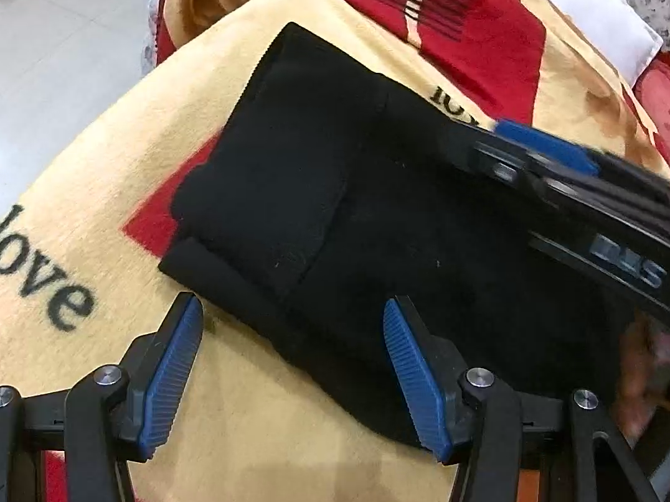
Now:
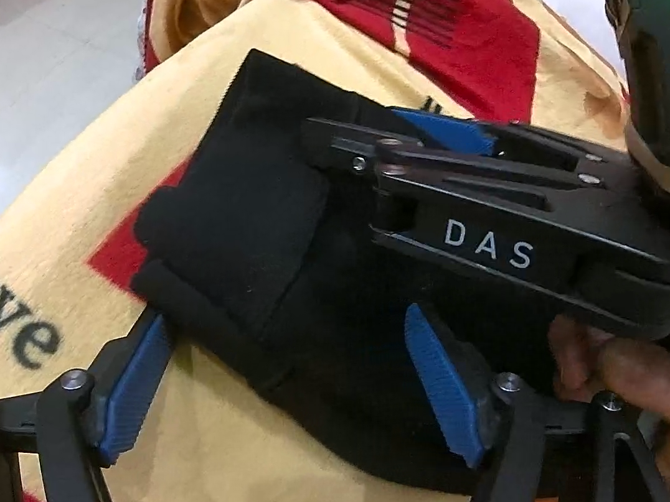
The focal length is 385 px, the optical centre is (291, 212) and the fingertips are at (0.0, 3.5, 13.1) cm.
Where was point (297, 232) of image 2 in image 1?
[321, 211]
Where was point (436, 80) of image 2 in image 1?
[445, 72]
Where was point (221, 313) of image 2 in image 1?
[250, 285]
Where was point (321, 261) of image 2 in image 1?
[343, 237]
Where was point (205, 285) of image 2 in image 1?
[235, 258]
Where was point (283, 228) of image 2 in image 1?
[308, 201]
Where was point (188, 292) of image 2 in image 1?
[219, 266]
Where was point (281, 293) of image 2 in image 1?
[305, 268]
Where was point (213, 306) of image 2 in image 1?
[242, 279]
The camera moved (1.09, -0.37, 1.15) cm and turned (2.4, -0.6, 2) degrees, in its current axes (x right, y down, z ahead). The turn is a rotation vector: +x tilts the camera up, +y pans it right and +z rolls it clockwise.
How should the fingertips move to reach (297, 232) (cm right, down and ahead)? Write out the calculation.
In image 1: (321, 211)
Lens distortion: small
Corrected for the turn = (321, 211) rotated by (-2.4, 0.6, -2) degrees = (325, 226)
Disparity in x = 325 - 297 = 28 px
Pixels from centre = 325 - 291 = 34 px
Depth = (focal length * move right - pixels from centre * move ahead) / disparity = (385 * 1.09 - 34 * 1.15) / 28 = (419.65 - 39.1) / 28 = 380.55 / 28 = 13.6 cm
Right of the camera = (x - centre x) * depth / focal length = (297 - 291) * 13.6 / 385 = 0.2 cm
Down from the camera = (y - centre y) * depth / focal length = (232 - 212) * 13.6 / 385 = 0.7 cm
From the fingertips = (right, down, depth) - fingertips = (0.2, 0.7, 13.6) - (0.0, 3.5, 13.1) = (0.2, -2.8, 0.5) cm
Between the fingers? no
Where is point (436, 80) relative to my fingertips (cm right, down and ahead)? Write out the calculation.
In image 1: (445, 72)
Lens distortion: too large to triangulate
Estimated depth ~ 25.6 cm
Right of the camera ~ 10.6 cm
Down from the camera ~ -9.6 cm
From the fingertips = (right, down, depth) - fingertips = (10.6, -9.6, 25.6) - (0.0, 3.5, 13.1) = (10.6, -13.1, 12.5) cm
Between the fingers? no
